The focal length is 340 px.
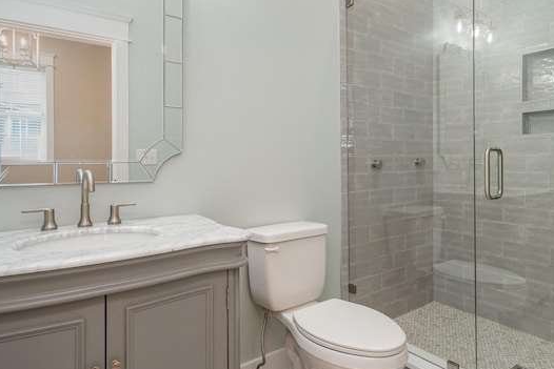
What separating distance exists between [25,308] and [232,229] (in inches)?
23.1

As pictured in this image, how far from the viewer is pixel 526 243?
6.97 feet

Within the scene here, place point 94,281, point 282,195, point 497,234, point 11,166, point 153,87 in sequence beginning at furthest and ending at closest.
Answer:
point 497,234 > point 282,195 > point 153,87 > point 11,166 > point 94,281

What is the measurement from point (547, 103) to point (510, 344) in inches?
56.9

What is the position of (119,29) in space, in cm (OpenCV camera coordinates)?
(-65, -64, 138)

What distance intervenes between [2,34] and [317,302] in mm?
1778

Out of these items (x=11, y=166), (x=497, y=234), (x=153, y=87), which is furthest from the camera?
(x=497, y=234)

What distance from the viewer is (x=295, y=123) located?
6.29 ft

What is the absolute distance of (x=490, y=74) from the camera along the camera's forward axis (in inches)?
86.4

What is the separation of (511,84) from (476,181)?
0.65 metres

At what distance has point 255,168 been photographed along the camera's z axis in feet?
5.81

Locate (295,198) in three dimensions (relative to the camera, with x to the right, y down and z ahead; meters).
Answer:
(0.11, 0.08, 1.94)

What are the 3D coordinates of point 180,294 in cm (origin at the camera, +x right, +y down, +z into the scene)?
(-29, 33, 104)

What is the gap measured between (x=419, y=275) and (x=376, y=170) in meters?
0.82

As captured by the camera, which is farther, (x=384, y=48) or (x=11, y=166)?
(x=384, y=48)

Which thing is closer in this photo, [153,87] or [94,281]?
[94,281]

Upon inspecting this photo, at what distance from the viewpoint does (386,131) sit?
7.31 feet

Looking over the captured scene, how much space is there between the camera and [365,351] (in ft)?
4.00

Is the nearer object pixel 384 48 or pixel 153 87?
pixel 153 87

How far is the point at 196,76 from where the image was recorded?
1.56m

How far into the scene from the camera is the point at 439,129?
7.82 ft

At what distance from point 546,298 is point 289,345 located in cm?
158

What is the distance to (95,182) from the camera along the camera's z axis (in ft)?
4.43
